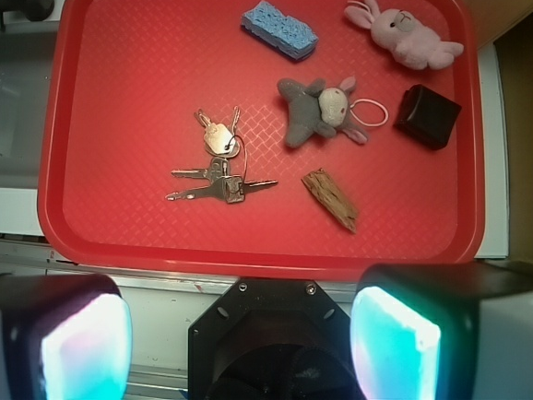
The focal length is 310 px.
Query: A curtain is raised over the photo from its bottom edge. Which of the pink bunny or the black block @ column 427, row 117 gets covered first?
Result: The black block
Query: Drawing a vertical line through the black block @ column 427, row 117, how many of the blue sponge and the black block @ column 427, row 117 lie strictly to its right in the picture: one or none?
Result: None
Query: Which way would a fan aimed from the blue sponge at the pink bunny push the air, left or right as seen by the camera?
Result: Right
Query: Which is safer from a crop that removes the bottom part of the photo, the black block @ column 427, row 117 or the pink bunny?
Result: The pink bunny
